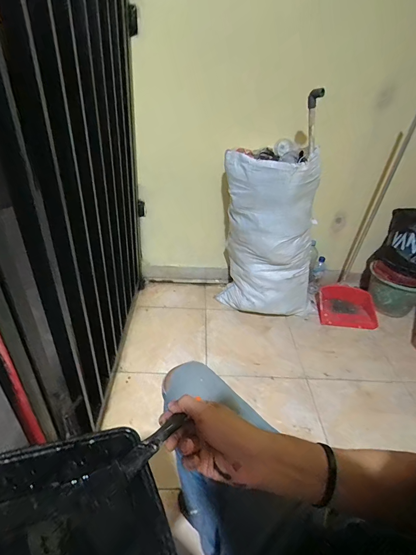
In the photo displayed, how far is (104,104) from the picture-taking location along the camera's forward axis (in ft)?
2.765

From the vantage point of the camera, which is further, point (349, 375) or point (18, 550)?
point (349, 375)

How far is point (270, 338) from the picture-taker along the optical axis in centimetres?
145.1

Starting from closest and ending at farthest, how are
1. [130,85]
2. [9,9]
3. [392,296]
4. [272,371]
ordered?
[9,9]
[130,85]
[272,371]
[392,296]

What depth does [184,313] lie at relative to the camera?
5.004 feet

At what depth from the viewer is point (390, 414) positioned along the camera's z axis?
3.870 feet

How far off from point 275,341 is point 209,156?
0.972 m

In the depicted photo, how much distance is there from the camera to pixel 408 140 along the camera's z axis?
4.010ft

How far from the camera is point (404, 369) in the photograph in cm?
143.6

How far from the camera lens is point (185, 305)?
158.8cm

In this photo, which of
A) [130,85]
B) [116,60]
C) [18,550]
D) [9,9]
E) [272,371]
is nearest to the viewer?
[18,550]

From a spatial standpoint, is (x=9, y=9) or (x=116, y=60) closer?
(x=9, y=9)

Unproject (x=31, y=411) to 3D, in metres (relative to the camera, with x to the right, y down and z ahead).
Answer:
(-0.309, 0.235, 0.540)

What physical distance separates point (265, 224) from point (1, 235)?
3.045ft

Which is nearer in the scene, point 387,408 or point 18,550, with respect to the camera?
point 18,550

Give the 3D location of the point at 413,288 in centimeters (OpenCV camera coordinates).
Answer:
(104.0, 5.6, 155.9)

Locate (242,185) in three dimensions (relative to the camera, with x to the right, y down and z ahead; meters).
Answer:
(0.133, -0.353, 1.178)

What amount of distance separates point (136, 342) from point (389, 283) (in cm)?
128.7

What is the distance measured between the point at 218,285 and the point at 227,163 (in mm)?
733

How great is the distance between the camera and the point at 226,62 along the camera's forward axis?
53.68 inches

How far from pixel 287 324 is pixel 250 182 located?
0.727 metres

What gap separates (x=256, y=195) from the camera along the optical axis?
3.770ft

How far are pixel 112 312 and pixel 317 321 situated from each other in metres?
1.014
